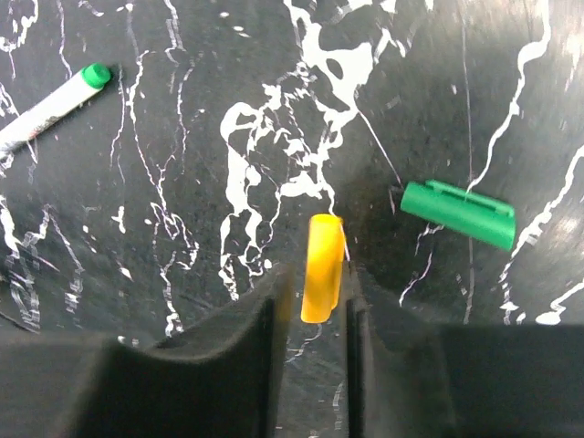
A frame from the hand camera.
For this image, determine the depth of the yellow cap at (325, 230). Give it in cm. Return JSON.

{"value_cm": 13.6}

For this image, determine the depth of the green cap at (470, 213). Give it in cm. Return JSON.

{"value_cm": 13.9}

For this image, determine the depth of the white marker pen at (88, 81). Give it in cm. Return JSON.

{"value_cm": 17.7}

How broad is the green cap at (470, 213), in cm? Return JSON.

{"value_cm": 1.5}

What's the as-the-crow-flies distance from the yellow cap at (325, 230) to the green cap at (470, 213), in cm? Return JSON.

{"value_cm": 5.1}

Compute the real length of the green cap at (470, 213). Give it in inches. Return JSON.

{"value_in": 1.6}

